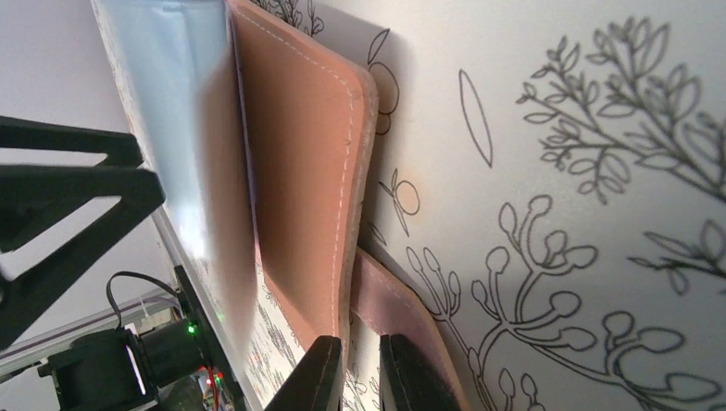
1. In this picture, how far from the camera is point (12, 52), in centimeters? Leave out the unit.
45.1
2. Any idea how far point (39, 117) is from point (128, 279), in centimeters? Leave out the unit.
33.1
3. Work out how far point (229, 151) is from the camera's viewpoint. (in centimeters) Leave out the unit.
12.2
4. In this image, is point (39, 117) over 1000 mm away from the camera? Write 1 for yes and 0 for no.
0
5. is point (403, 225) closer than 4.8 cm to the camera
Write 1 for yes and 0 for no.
0
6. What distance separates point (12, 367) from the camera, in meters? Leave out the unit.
0.620
